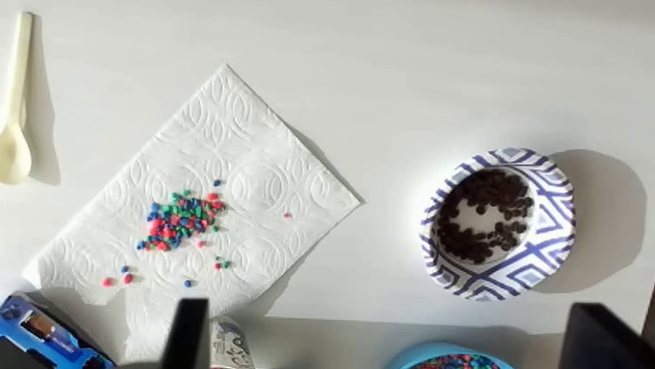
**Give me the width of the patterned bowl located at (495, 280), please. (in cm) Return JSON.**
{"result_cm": 15.0}

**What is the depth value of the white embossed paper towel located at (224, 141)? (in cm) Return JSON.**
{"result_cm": 59.4}

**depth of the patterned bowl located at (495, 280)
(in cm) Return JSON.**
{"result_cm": 64.6}

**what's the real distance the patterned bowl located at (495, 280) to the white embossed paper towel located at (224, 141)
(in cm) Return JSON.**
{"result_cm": 29.7}

